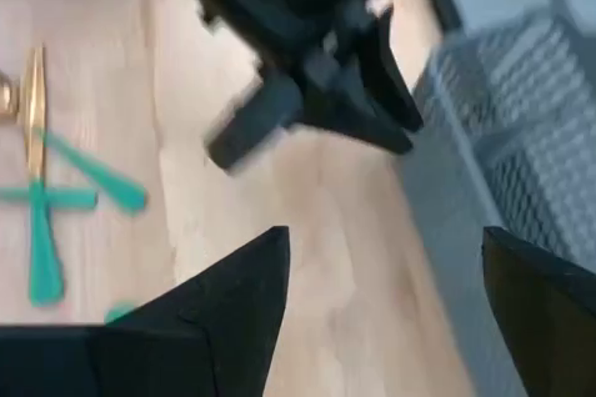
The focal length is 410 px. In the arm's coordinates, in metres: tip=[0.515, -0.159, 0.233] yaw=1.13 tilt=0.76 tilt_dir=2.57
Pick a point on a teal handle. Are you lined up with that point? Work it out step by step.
Teal handle: at (125, 191)
Spot straight below the gripper: (322, 308)
Gap right in the image ≈ -0.166 m
Gap up in the image ≈ 0.090 m
Image right, in the arm's axes = (cos(yaw), sin(yaw)) = (cos(1.13), sin(1.13)) = (0.427, 0.904)
Image up, in the arm's axes = (-sin(yaw), cos(yaw)) = (-0.904, 0.427)
Move = gap right × image right + gap up × image up = -0.166 × (0.427, 0.904) + 0.090 × (-0.904, 0.427) = (-0.152, -0.112) m
New position = tip + move = (0.515, -0.159) + (-0.152, -0.112) = (0.363, -0.271) m
Distance to move = √((-0.152)² + (-0.112)²) = 0.189 m
Lined up (within 0.02 m)? 0.189 ≥ 0.02, so no
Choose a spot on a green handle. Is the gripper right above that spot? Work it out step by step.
Green handle: at (64, 197)
Spot straight below the gripper: (322, 308)
Gap right in the image ≈ -0.211 m
Gap up in the image ≈ 0.082 m
Image right, in the arm's axes = (cos(yaw), sin(yaw)) = (cos(1.13), sin(1.13)) = (0.427, 0.904)
Image up, in the arm's axes = (-sin(yaw), cos(yaw)) = (-0.904, 0.427)
Move = gap right × image right + gap up × image up = -0.211 × (0.427, 0.904) + 0.082 × (-0.904, 0.427) = (-0.164, -0.156) m
New position = tip + move = (0.515, -0.159) + (-0.164, -0.156) = (0.351, -0.315) m
Distance to move = √((-0.164)² + (-0.156)²) = 0.226 m
Lined up (within 0.02 m)? 0.226 ≥ 0.02, so no
